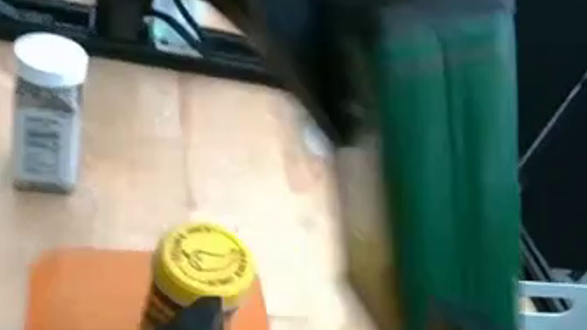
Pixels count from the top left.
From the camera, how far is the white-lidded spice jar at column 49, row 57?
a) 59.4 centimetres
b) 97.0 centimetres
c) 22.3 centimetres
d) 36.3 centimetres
d
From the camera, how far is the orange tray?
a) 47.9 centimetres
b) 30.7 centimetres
b
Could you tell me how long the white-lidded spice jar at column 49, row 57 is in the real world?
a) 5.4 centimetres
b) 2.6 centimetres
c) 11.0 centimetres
c
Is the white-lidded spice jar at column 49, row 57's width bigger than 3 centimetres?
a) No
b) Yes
b
